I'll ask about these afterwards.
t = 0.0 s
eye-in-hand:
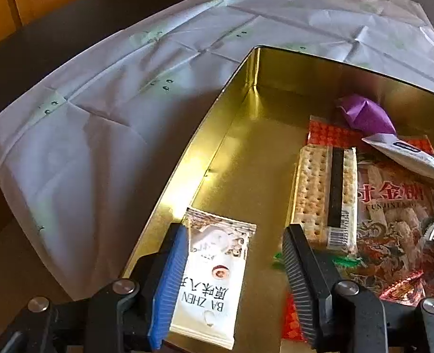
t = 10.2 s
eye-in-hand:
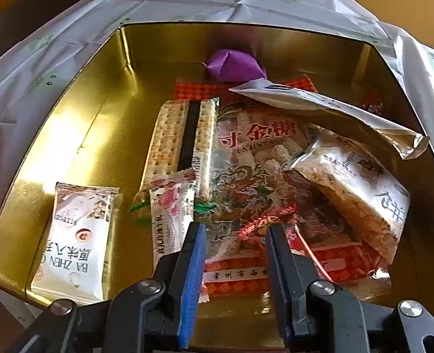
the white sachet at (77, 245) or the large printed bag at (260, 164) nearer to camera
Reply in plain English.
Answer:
Weighing the white sachet at (77, 245) against the large printed bag at (260, 164) for camera distance, the nearer is the white sachet.
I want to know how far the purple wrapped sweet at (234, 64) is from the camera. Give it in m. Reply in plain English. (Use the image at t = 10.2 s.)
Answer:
The purple wrapped sweet at (234, 64) appears at a camera distance of 0.26m.
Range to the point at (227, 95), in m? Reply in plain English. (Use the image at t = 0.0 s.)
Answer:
The distance from the camera to the point at (227, 95) is 0.24m.
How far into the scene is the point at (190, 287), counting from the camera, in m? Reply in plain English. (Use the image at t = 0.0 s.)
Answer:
The distance between the lens and the point at (190, 287) is 0.17m.
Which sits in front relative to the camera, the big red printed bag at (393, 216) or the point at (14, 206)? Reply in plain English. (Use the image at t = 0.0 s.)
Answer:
From the camera's viewpoint, the closer of the big red printed bag at (393, 216) and the point at (14, 206) is the big red printed bag at (393, 216).
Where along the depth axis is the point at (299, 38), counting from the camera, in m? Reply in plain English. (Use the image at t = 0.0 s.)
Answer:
Relative to the camera, the point at (299, 38) sits at a depth of 0.38m.
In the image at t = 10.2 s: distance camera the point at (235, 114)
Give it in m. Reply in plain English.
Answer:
In camera coordinates, the point at (235, 114) has a depth of 0.24m.
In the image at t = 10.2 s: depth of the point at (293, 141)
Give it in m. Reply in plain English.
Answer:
Relative to the camera, the point at (293, 141) sits at a depth of 0.21m.
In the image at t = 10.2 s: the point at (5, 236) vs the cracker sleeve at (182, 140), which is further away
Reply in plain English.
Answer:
Between the cracker sleeve at (182, 140) and the point at (5, 236), the one that lies farther from the camera is the cracker sleeve at (182, 140).
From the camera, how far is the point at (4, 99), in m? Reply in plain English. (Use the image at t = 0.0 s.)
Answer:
The point at (4, 99) sits 0.32m from the camera.
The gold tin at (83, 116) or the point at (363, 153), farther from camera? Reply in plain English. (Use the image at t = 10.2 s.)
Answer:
Of the gold tin at (83, 116) and the point at (363, 153), the one farther from the camera is the gold tin at (83, 116).
